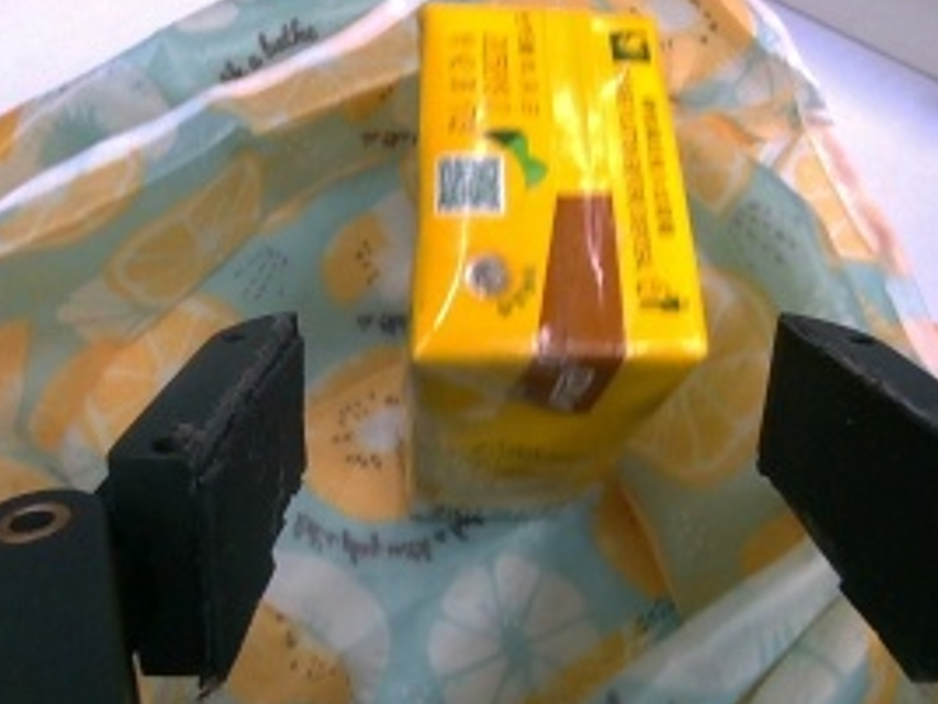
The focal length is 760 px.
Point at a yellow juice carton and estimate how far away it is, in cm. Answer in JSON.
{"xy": [558, 327], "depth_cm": 10.2}
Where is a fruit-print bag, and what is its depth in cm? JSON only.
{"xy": [176, 201], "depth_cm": 15.9}
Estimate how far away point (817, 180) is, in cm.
20.8
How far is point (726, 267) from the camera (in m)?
0.161
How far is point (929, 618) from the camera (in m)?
0.070
